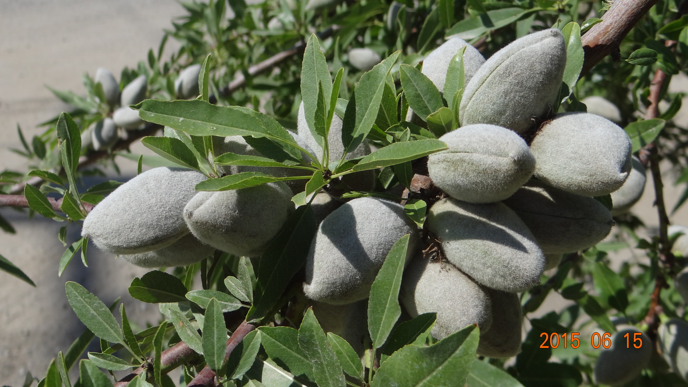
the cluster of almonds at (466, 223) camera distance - 9.0 inches
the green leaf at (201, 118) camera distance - 8.7 inches
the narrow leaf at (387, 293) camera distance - 8.6 inches
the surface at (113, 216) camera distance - 9.1 inches
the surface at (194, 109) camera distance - 8.7 inches
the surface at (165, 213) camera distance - 9.2 inches
